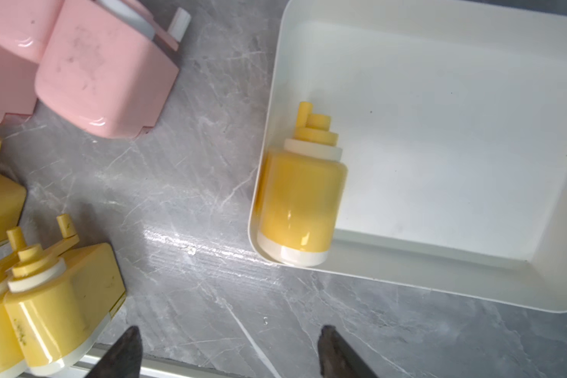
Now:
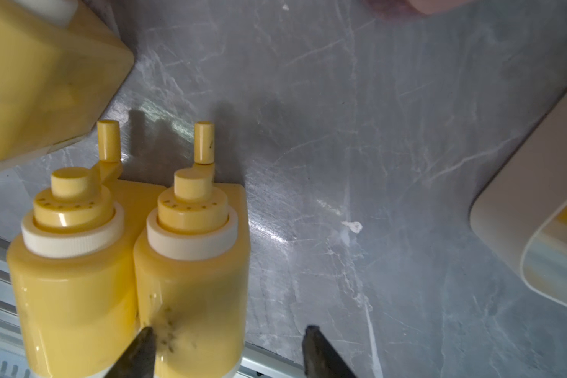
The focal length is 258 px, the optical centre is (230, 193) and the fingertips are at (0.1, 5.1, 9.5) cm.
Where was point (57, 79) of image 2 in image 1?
out of view
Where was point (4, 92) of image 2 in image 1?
out of view
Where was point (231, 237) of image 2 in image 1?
[58, 271]
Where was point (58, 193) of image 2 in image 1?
out of view
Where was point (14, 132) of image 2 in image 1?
out of view
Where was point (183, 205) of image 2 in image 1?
[22, 265]
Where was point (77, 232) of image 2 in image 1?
out of view
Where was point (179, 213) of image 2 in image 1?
[23, 268]
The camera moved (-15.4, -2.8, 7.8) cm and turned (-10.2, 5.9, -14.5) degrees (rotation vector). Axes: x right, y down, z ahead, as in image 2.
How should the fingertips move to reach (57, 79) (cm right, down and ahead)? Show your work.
In image 1: out of view, so can't triangulate
Depth by eye ≈ 8.8 cm
Right of the camera ≈ -5.9 cm
Down from the camera ≈ -3.6 cm
From the fingertips = (right, down, depth) - fingertips = (-5.9, -3.6, 8.8) - (0.1, 5.1, 9.5) = (-6.0, -8.7, -0.7) cm
Is that point where the fingertips would close? no
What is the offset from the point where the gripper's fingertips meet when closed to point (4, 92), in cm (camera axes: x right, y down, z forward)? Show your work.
In image 1: out of view, so can't triangulate
Depth by eye ≈ 7.6 cm
Right of the camera ≈ -6.7 cm
Down from the camera ≈ -2.8 cm
From the fingertips = (right, down, depth) - fingertips = (-6.7, -2.8, 7.6) - (0.1, 5.1, 9.5) = (-6.8, -7.9, -1.9) cm
Is that point where the fingertips would close? no
